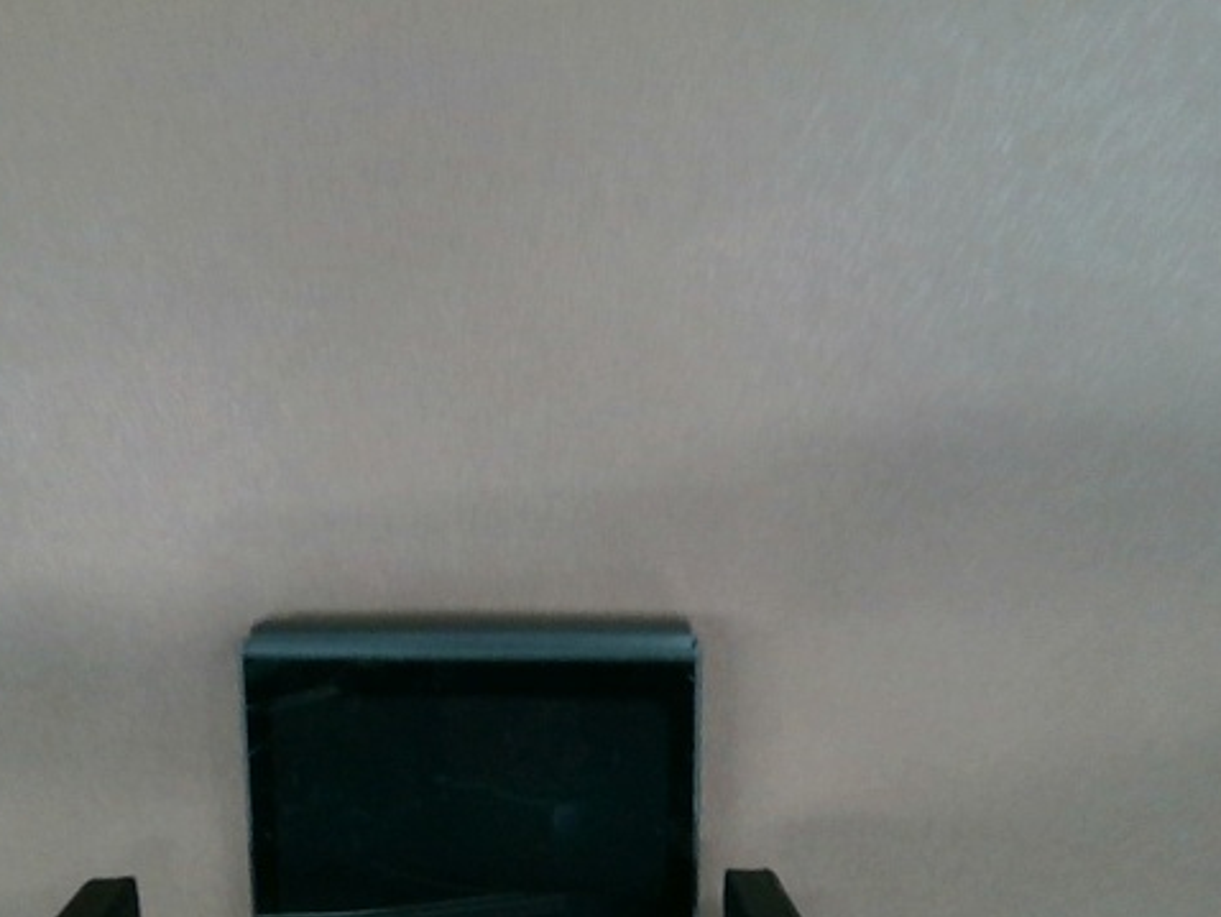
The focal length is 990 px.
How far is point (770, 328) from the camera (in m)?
0.157
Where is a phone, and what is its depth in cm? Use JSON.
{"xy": [473, 785], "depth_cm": 15.2}
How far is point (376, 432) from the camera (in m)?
0.164
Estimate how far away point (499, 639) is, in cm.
14.9
